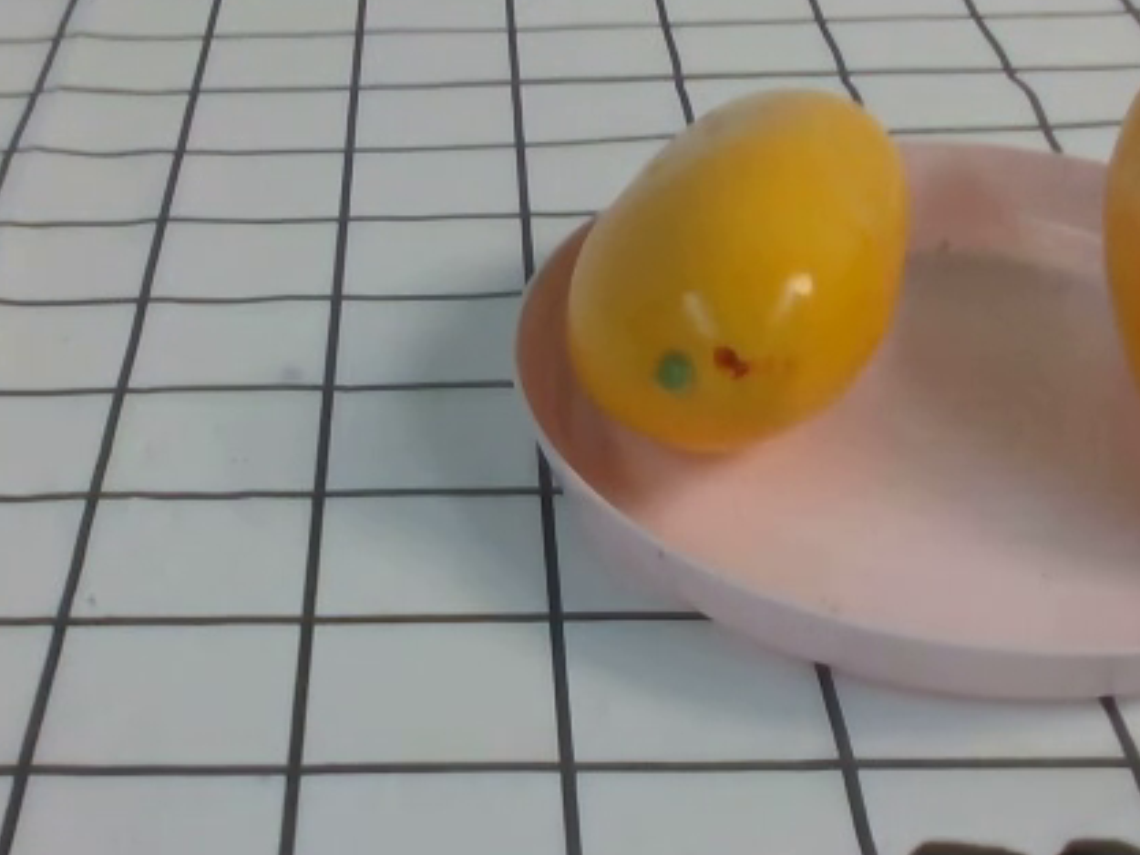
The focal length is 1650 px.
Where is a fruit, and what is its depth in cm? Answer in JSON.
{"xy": [739, 274], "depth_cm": 29.9}
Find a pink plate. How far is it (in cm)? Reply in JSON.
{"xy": [988, 525], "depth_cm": 32.8}
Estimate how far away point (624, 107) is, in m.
0.47
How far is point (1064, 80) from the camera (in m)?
0.47
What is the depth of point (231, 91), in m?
0.49
